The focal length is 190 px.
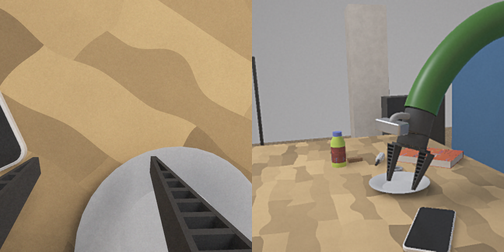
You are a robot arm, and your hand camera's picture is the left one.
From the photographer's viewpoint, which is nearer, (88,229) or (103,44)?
(88,229)

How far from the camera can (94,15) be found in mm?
166

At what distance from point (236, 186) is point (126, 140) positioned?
9.7 cm

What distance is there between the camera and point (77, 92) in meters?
0.16

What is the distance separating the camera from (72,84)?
16.1 cm

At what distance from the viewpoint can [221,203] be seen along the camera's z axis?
0.535 ft

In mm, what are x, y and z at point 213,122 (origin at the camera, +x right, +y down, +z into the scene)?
(78, -3, 173)

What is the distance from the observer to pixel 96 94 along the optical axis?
0.16 metres

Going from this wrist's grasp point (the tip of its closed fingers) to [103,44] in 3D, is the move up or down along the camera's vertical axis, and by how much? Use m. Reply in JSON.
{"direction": "up", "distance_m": 0.093}

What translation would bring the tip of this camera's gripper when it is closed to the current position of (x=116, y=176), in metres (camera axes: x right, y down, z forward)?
(0.011, 0.014, 0.026)

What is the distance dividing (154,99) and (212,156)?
0.07 meters

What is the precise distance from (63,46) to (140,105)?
0.08 m

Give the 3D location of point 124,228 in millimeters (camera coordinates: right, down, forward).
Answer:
(-1, 83, 157)

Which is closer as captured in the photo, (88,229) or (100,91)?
(88,229)

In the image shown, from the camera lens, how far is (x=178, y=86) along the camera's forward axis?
171mm

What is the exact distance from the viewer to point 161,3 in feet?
0.57

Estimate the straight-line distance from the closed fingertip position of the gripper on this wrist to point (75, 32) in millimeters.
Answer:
114

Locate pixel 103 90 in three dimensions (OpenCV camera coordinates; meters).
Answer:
(-0.019, -0.030, 0.164)

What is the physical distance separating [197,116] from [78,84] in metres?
0.11

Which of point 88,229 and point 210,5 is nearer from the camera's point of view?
point 88,229

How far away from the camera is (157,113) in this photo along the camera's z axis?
6.62 inches

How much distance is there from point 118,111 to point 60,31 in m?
0.08

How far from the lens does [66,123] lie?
16.0cm

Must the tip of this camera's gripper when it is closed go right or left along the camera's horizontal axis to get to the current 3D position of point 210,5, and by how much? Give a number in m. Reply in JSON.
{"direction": "right", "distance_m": 0.096}

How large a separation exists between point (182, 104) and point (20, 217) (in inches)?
6.37
